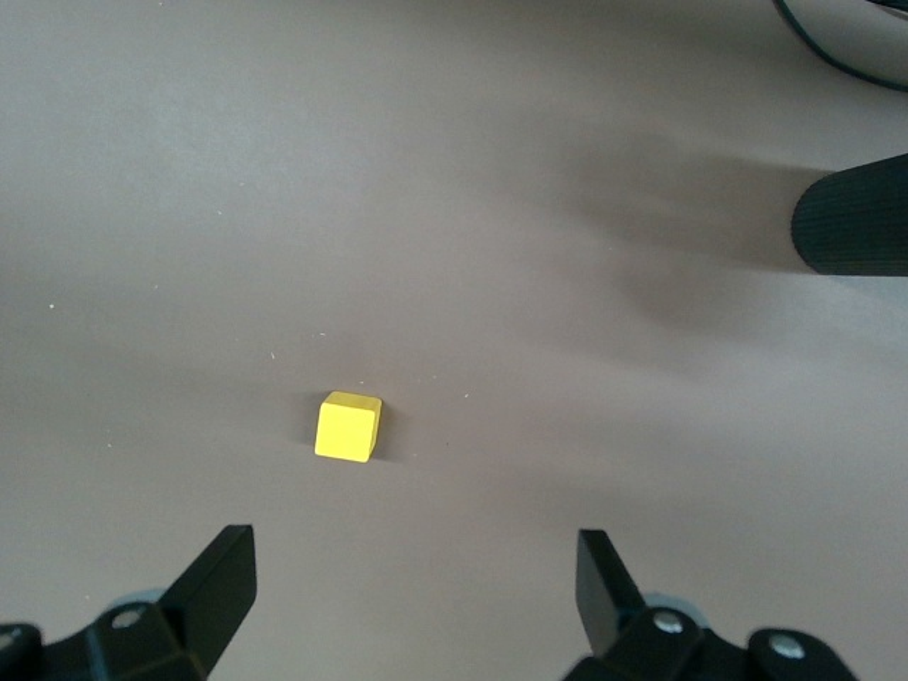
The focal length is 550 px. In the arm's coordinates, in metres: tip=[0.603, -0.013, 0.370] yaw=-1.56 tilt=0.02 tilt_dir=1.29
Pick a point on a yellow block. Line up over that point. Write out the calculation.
Yellow block: at (348, 417)
Spot straight below the gripper: (448, 361)
Offset right in the image: about -0.089 m
Offset up in the image: about -0.043 m
Image right, in the arm's axes = (cos(yaw), sin(yaw)) = (cos(-1.56), sin(-1.56)) = (0.011, -1.000)
Image up, in the arm's axes = (-sin(yaw), cos(yaw)) = (1.000, 0.011)
Move = offset right * image right + offset up * image up = -0.089 * (0.011, -1.000) + (-0.043) * (1.000, 0.011) = (-0.044, 0.089) m
Target = tip + move = (0.603, -0.013) + (-0.044, 0.089) = (0.559, 0.076) m
Length of the move = sqrt((-0.044)^2 + 0.089^2) = 0.099 m
Lined up before the move (within 0.02 m)? 0.099 >= 0.02, so no
